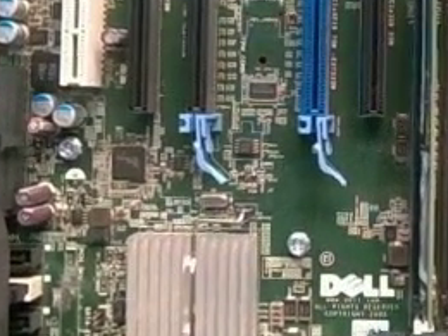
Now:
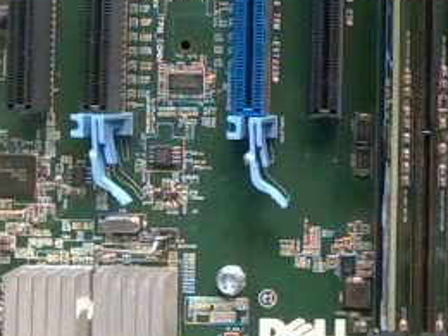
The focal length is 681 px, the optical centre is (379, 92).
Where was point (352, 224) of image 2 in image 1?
[393, 200]
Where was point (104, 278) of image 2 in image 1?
[202, 242]
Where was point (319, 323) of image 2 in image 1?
[367, 277]
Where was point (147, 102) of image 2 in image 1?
[232, 105]
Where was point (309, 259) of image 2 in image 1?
[359, 228]
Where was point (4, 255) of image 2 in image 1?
[121, 225]
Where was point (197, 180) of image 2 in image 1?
[272, 166]
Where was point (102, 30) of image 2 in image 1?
[200, 49]
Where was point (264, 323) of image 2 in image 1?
[324, 277]
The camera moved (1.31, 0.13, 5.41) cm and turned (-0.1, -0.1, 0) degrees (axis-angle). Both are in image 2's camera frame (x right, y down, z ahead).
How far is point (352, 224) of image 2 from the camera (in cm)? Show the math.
Same point in image 1: (393, 200)
Lens distortion: small
Without the rotation = (393, 200) rotated by (0.1, 0.1, 0) degrees = (394, 199)
Shift in x = 394 - 352 = 42 px
Pixels from centre = 394 - 379 = 15 px
Depth = (focal length * move right - pixels from centre * move ahead) / shift = (681 * 1.31 - 15 * 5.41) / 42 = (892.11 - 81.15) / 42 = 810.96 / 42 = 19.3 cm
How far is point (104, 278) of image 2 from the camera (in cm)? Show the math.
Same point in image 1: (202, 242)
Lens distortion: small
Without the rotation = (202, 242) rotated by (0.1, 0.1, 0) degrees = (203, 241)
Shift in x = 203 - 104 = 99 px
Pixels from centre = 203 - 379 = -176 px
Depth = (focal length * move right - pixels from centre * move ahead) / shift = (681 * 1.31 - (-176) * 5.41) / 99 = (892.11 - (-952.16)) / 99 = 1844.27 / 99 = 18.6 cm
